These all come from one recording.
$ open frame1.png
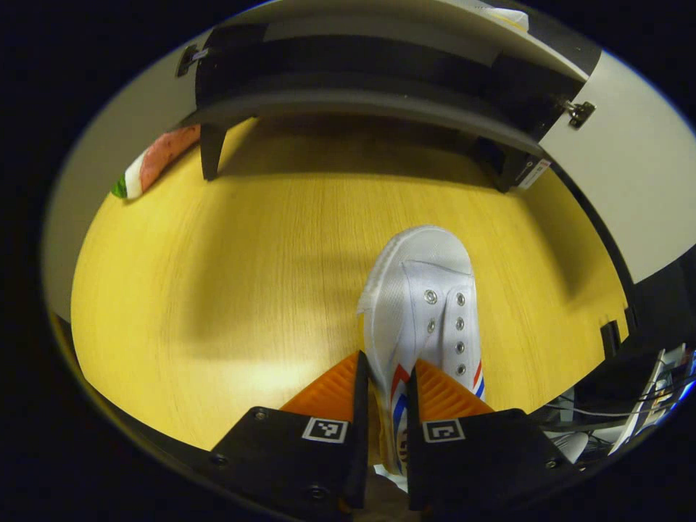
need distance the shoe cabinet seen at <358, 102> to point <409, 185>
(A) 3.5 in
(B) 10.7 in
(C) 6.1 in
C
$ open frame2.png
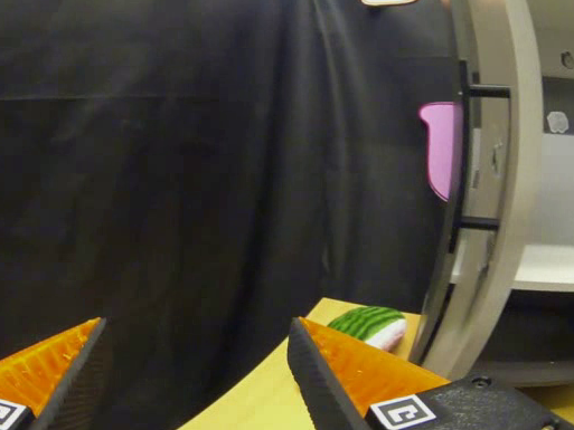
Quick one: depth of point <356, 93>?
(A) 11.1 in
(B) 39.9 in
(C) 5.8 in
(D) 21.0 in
B
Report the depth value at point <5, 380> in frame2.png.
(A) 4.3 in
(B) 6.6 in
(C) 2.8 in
C
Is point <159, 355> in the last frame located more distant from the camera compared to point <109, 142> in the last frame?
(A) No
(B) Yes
B
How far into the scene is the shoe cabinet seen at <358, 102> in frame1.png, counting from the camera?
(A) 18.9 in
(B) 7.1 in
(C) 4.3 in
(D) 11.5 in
B
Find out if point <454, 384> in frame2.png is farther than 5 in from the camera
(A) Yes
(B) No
B
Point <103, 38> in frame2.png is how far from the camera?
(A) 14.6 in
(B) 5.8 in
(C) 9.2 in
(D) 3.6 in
A
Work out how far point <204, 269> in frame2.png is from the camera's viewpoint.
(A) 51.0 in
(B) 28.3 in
B
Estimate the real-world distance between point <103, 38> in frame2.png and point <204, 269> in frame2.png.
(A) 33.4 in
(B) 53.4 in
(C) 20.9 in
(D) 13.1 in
C
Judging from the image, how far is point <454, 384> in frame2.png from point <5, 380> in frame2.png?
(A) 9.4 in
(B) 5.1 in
B
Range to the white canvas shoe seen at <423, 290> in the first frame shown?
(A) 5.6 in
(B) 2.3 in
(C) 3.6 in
A
